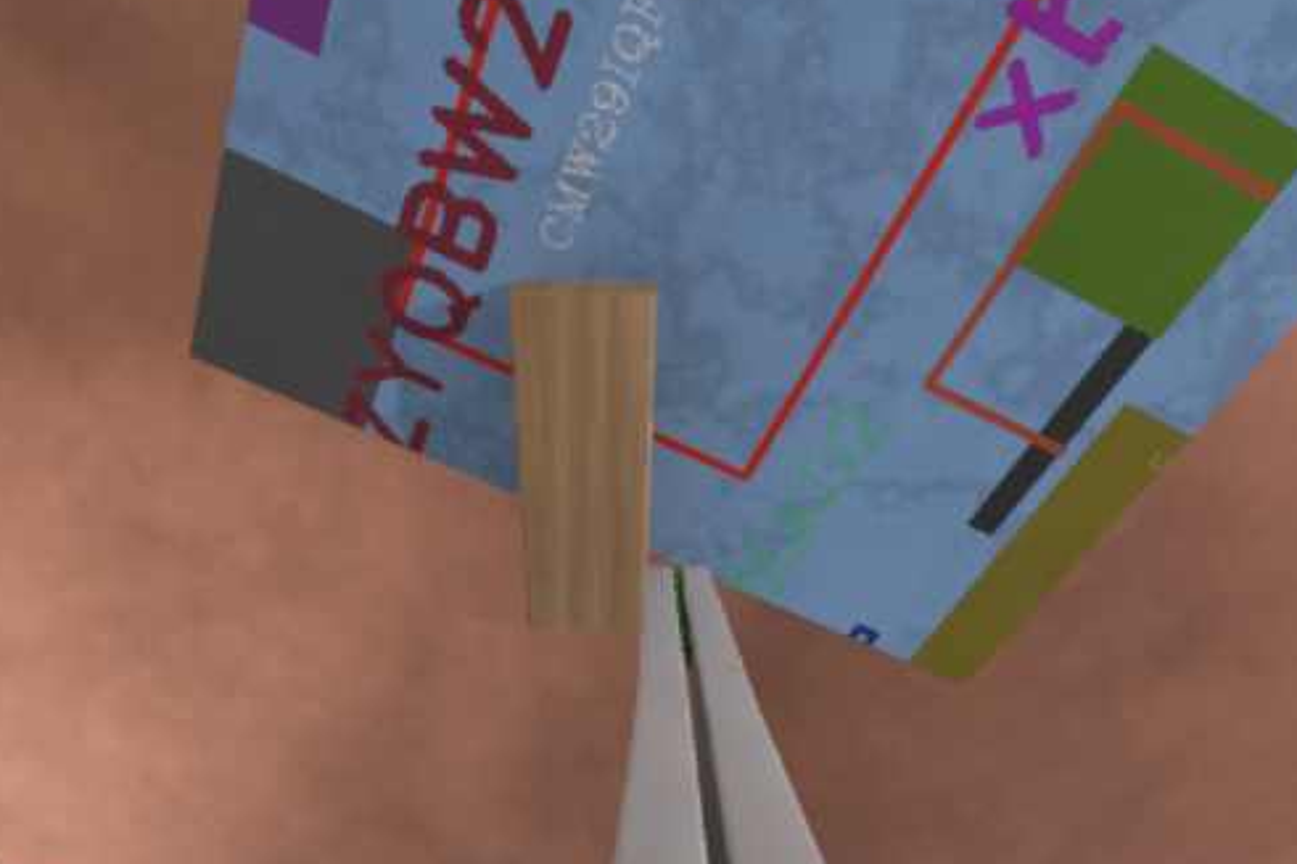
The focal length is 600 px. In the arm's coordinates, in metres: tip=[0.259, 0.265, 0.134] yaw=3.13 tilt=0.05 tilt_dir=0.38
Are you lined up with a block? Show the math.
Block: at (585, 447)
Spot straight below the gripper: (673, 473)
Offset right in the picture ≈ -0.028 m
Offset up in the picture ≈ 0.022 m
Picture right, in the arm's axes = (cos(yaw), sin(yaw)) = (cos(3.13), sin(3.13)) = (-1.000, 0.012)
Picture up, in the arm's axes = (-sin(yaw), cos(yaw)) = (-0.012, -1.000)
Move = offset right * picture right + offset up * picture up = -0.028 * (-1.000, 0.012) + 0.022 * (-0.012, -1.000) = (0.028, -0.022) m
Target = tip + move = (0.259, 0.265) + (0.028, -0.022) = (0.287, 0.243) m
Length of the move = sqrt(0.028^2 + (-0.022)^2) = 0.036 m
Lined up (within 0.02 m)? 0.036 >= 0.02, so no
